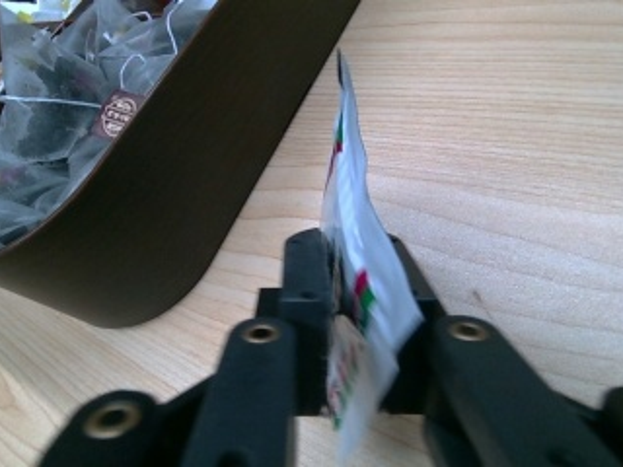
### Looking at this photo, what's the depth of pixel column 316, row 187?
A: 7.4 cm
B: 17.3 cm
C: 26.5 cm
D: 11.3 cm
B

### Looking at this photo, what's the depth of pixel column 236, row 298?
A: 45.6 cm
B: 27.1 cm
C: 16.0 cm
C

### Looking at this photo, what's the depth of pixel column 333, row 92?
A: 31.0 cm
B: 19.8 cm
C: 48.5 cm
B

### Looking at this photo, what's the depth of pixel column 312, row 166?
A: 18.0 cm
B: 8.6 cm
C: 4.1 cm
A

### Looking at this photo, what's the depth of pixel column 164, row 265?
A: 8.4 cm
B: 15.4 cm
B

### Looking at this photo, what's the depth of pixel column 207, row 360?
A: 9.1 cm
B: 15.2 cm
B

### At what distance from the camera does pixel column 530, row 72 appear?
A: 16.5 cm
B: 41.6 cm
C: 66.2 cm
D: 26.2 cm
A

